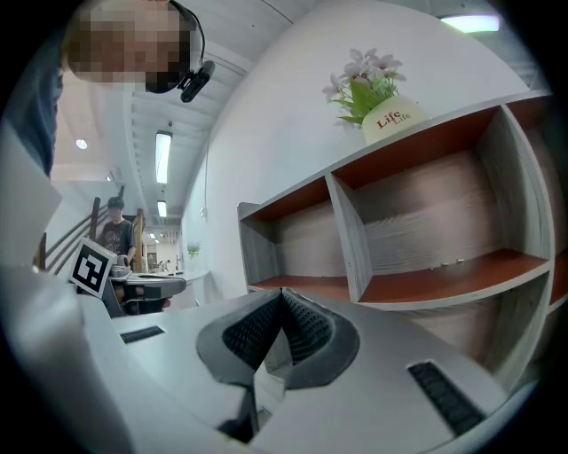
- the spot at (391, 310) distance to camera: 13.1 cm
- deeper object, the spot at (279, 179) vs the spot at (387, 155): The spot at (279, 179)
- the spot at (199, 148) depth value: 175.3 cm
